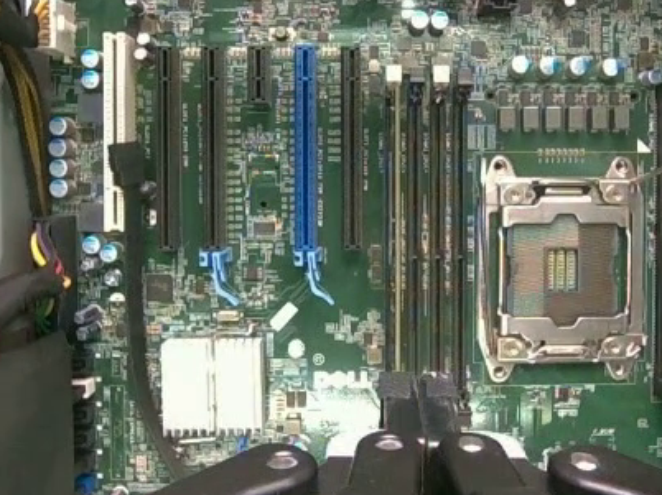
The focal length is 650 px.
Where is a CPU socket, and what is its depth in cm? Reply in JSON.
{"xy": [562, 239], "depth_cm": 29.6}
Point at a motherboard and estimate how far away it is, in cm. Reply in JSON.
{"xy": [404, 142], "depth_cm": 29.5}
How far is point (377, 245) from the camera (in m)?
0.297
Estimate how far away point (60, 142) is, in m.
0.285
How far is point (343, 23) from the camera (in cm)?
29.6
